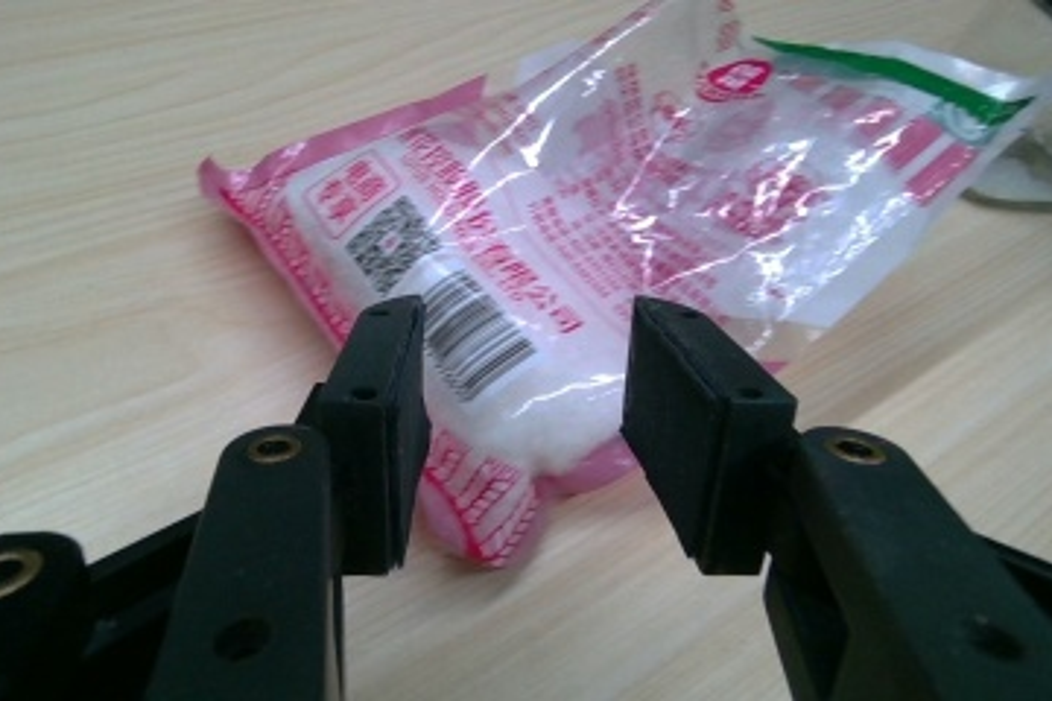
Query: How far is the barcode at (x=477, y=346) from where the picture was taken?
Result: 15 centimeters
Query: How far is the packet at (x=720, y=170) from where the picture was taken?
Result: 19 centimeters
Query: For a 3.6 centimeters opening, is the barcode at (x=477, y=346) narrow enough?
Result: yes
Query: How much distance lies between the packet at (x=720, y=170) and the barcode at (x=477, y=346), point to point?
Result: 10 centimeters
